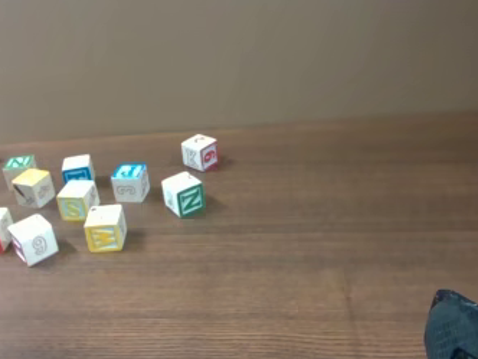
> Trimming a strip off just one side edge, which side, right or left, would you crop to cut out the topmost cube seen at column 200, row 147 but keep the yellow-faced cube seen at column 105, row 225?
Right
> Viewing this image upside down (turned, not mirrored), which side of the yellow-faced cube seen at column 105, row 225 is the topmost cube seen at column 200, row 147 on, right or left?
Left
